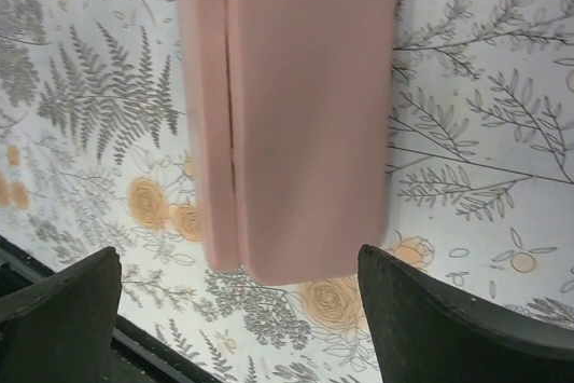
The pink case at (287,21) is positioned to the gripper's right.
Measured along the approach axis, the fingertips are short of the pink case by 8.4 cm.
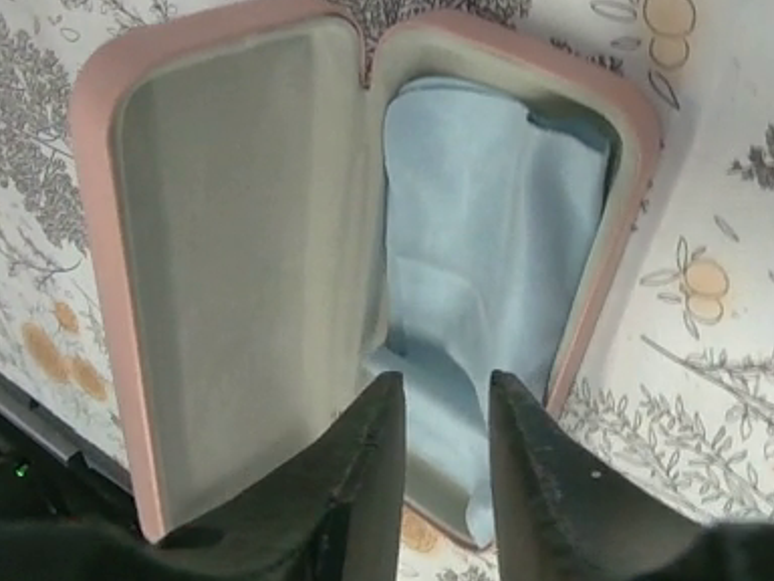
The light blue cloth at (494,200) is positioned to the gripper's right.
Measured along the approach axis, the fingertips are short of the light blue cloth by 6.1 cm.
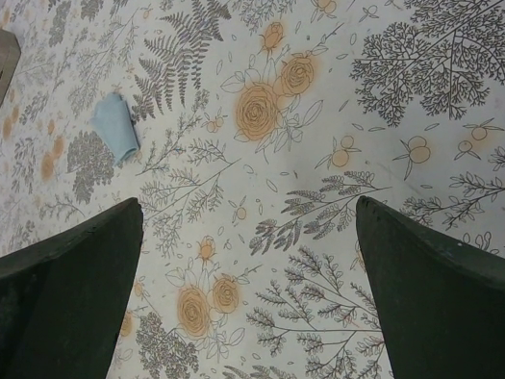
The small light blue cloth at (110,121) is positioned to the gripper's left.
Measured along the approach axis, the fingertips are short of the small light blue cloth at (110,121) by 20.5 cm.
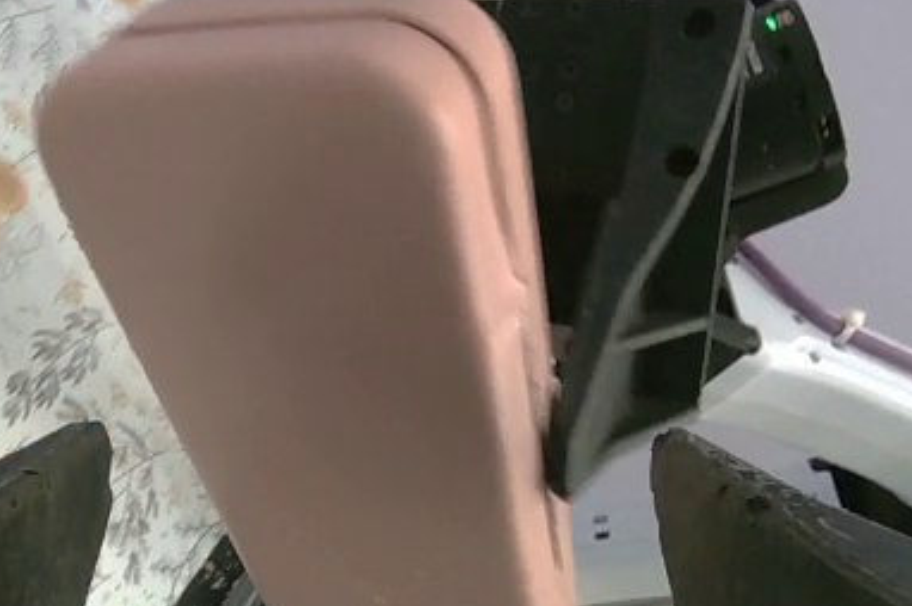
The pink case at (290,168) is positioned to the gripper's left.
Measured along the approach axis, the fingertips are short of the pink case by 1.8 cm.
